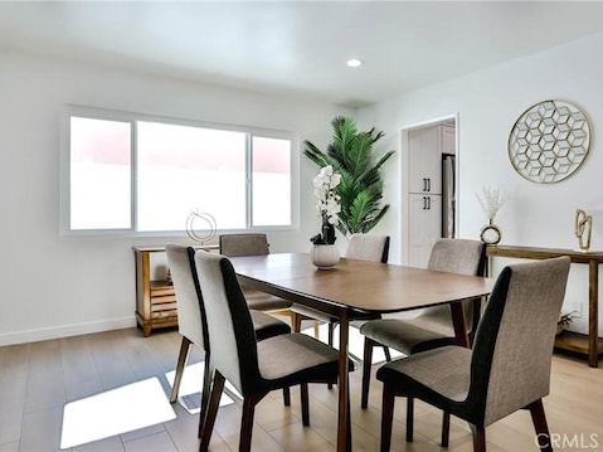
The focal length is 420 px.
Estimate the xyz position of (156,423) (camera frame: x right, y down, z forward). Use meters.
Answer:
(-0.71, 0.97, 2.16)

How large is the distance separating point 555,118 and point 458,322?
2217 millimetres

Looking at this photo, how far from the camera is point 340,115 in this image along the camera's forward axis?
5.17 m

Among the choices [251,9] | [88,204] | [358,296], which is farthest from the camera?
[88,204]

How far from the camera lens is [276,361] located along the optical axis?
5.49ft

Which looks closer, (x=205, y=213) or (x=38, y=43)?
(x=38, y=43)

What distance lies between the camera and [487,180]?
3.71 meters

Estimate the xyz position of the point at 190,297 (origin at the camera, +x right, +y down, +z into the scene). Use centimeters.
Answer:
(-50, 33, 198)

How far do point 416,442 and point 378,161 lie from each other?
11.7 feet

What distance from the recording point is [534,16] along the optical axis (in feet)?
8.80

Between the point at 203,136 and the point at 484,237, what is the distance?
2.90 metres

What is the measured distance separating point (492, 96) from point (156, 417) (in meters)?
3.54

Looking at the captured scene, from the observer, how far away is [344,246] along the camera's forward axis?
526cm

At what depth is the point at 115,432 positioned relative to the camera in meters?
2.09

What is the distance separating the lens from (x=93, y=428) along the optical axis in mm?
2131

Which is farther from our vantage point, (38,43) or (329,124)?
(329,124)

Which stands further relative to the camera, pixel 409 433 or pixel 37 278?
pixel 37 278

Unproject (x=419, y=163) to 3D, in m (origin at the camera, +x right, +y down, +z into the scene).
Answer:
(1.39, -0.73, 4.86)

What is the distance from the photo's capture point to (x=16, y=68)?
3.61 metres

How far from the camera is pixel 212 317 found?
1721 mm

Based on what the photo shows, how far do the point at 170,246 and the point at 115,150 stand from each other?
239cm

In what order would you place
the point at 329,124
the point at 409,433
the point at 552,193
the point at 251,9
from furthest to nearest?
the point at 329,124 > the point at 552,193 > the point at 251,9 > the point at 409,433

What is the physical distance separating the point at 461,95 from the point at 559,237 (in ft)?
5.34
